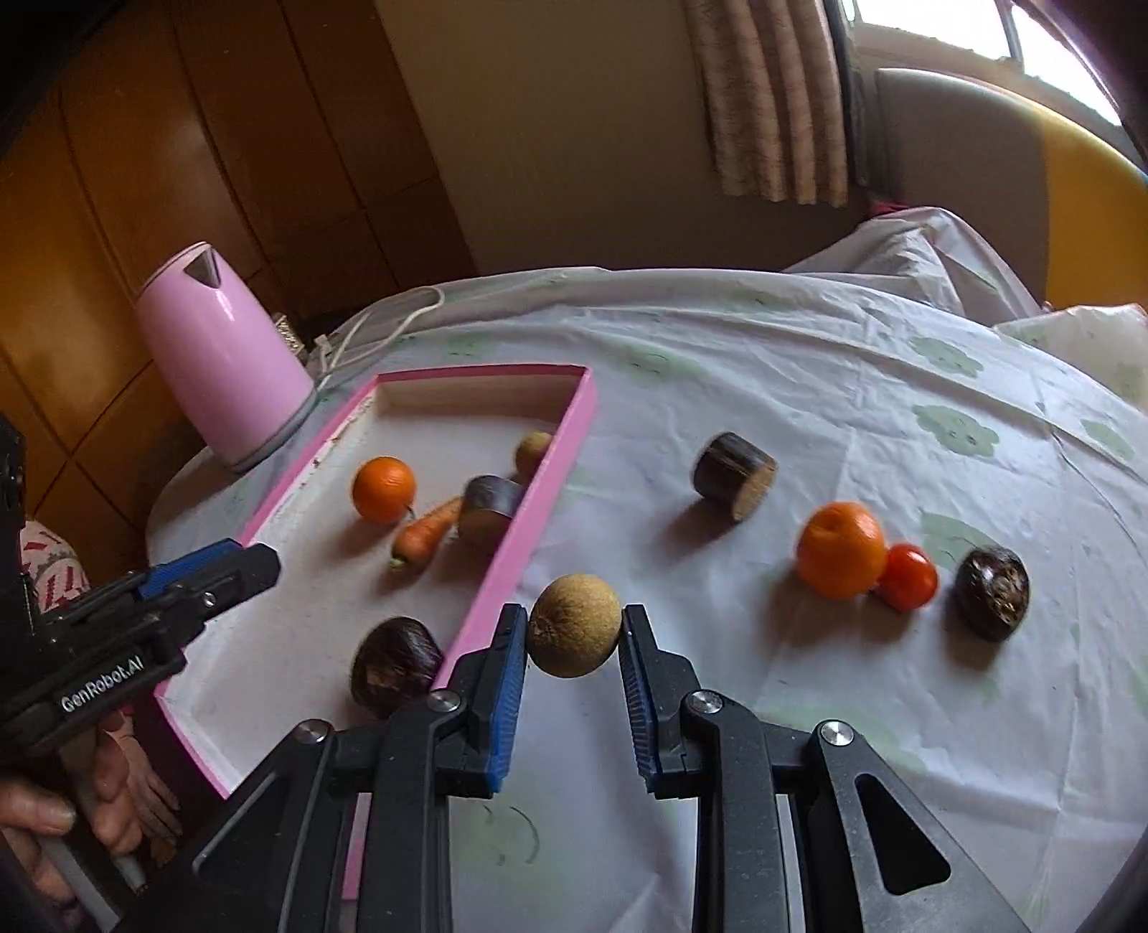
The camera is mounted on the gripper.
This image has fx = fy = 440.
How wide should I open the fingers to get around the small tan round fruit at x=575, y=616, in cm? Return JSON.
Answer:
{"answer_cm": 2.3}
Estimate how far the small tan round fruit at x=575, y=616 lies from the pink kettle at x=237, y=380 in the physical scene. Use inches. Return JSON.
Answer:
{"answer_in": 16.6}
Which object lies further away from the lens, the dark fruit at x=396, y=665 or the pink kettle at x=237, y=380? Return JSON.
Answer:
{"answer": "pink kettle"}
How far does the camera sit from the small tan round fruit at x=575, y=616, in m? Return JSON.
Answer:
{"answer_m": 0.110}
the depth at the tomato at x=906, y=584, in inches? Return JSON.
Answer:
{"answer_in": 5.4}
